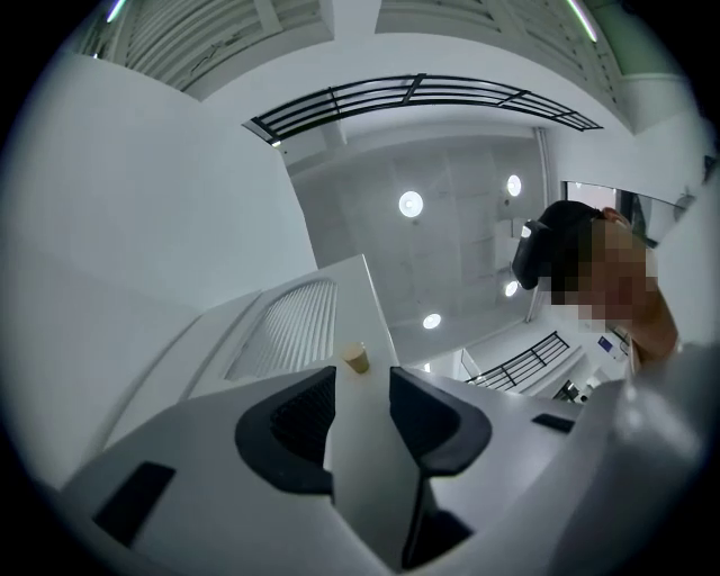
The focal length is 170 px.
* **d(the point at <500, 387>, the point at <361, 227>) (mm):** 6272
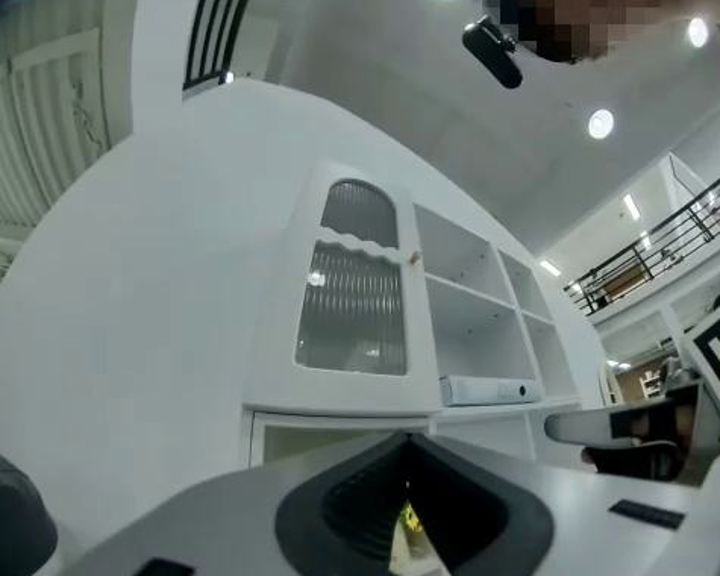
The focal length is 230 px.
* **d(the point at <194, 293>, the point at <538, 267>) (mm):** 2395
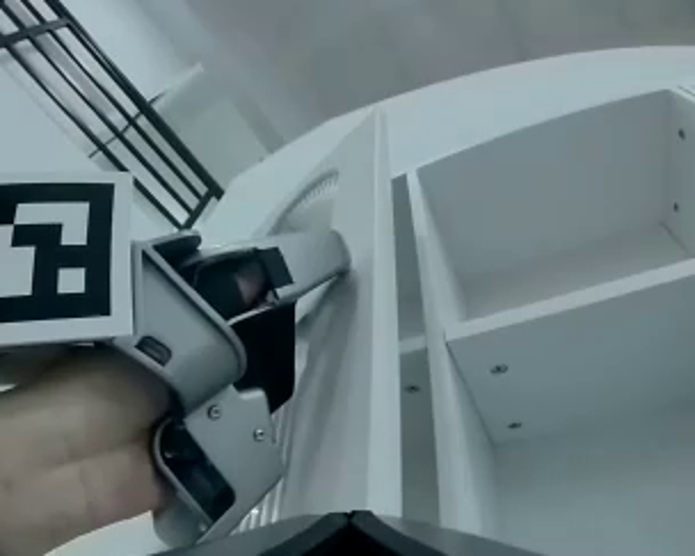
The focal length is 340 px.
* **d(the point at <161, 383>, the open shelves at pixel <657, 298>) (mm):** 319
